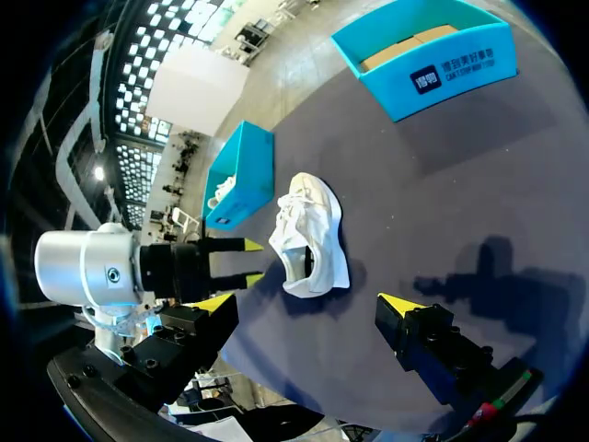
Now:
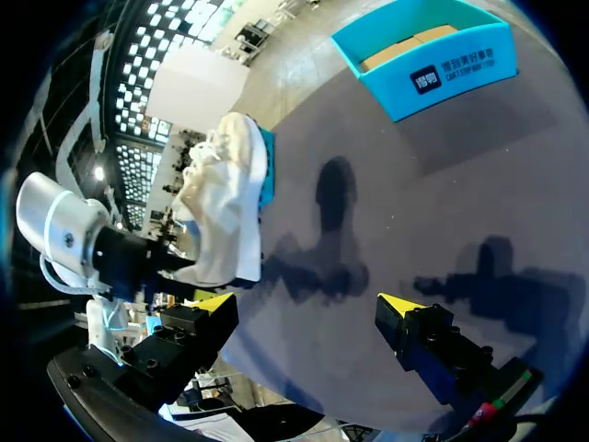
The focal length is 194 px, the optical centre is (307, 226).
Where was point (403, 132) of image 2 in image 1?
[403, 132]
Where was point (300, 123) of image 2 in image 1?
[300, 124]
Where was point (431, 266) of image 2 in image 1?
[430, 267]
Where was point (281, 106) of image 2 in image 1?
[281, 106]
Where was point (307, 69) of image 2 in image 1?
[307, 69]
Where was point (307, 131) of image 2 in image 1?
[307, 131]
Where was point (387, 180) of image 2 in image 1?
[387, 181]
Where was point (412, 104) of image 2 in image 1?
[412, 104]
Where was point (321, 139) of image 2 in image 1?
[321, 139]
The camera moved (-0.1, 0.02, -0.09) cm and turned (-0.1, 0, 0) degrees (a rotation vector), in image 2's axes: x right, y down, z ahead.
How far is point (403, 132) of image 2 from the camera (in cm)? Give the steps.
Same point in image 1: (403, 132)
Lens distortion: too large to triangulate
Depth by eye ≈ 32.3 cm
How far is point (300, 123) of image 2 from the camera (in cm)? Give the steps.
Same point in image 1: (300, 124)
Lens distortion: too large to triangulate
Depth by eye ≈ 58.2 cm
